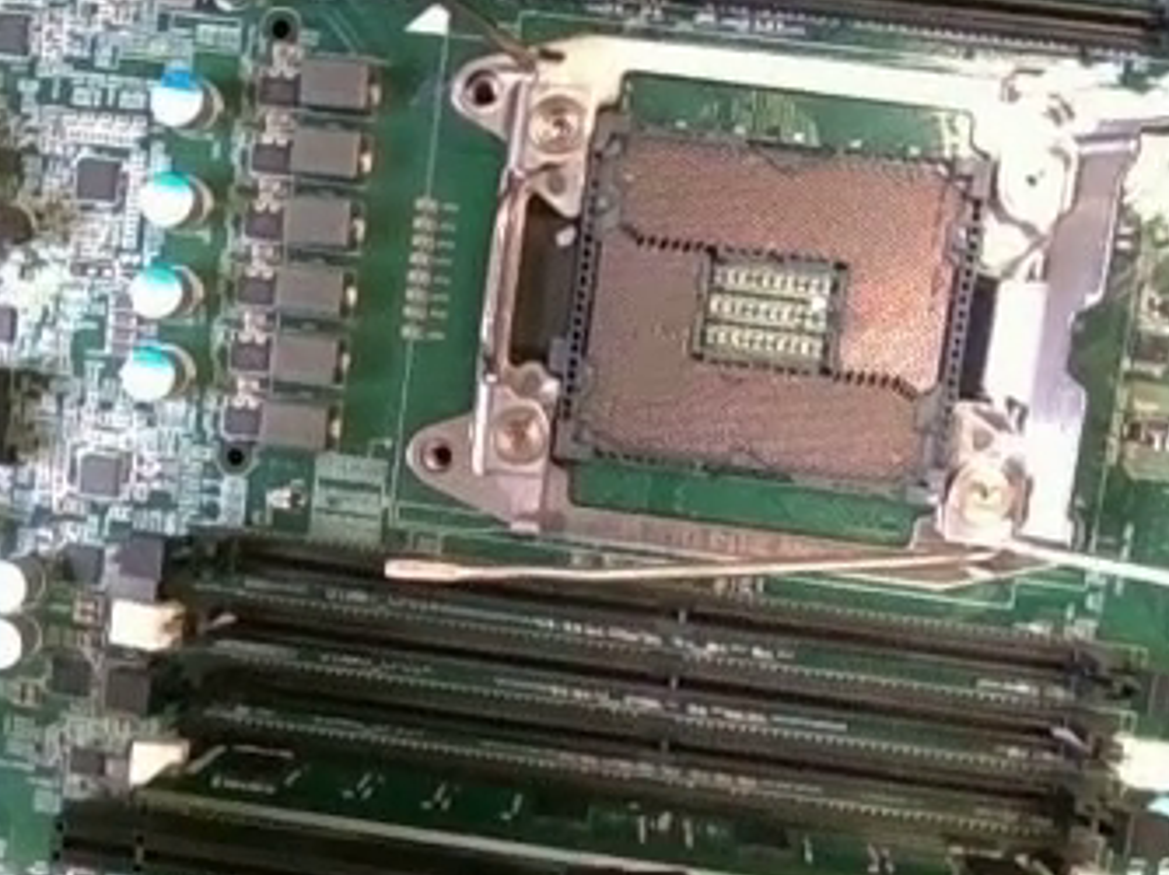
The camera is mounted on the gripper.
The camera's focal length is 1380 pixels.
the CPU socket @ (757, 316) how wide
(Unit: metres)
Around 0.058 m.
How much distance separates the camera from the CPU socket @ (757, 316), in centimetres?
Around 20.9 cm.
